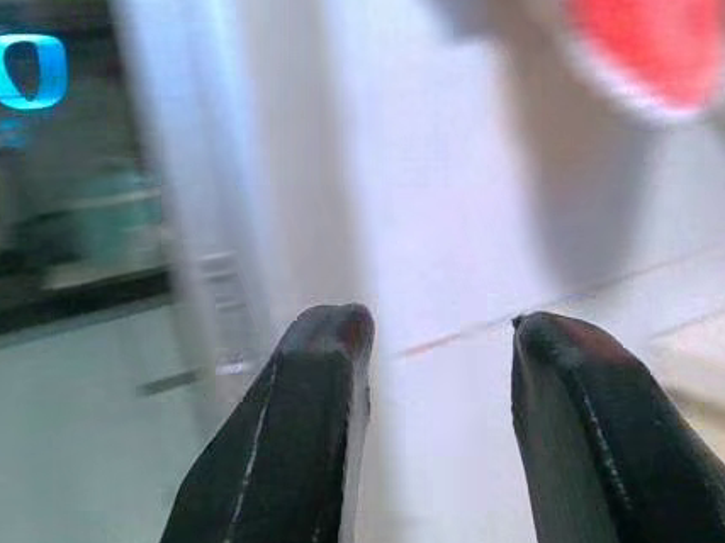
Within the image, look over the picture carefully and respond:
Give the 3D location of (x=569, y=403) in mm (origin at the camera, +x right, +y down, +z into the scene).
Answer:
(22, 14, 72)

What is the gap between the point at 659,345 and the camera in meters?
0.523

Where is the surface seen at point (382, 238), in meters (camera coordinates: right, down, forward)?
(0.012, -0.019, 0.405)

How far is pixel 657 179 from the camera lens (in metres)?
0.495

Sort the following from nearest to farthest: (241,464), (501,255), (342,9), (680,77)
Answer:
(241,464), (680,77), (342,9), (501,255)

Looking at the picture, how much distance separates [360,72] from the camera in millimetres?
379

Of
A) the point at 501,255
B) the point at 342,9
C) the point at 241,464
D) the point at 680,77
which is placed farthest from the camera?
the point at 501,255

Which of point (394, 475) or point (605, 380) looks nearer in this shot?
point (605, 380)

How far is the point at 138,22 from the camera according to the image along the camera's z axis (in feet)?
1.527

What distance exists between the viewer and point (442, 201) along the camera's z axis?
0.416m

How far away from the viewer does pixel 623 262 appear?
0.495 m

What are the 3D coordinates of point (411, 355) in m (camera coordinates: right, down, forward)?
(0.031, 0.052, 0.427)

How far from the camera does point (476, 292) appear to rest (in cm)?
44.0

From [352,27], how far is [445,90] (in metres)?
0.068

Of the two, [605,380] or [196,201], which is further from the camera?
[196,201]

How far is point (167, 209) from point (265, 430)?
0.462m

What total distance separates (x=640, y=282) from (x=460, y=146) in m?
0.194

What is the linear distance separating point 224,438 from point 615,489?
0.037 metres

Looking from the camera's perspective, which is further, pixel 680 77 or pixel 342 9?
pixel 342 9

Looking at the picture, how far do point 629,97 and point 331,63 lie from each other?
0.536ft

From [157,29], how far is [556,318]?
0.449 meters

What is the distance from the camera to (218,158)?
50.3 cm

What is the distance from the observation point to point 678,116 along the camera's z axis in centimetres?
29.6
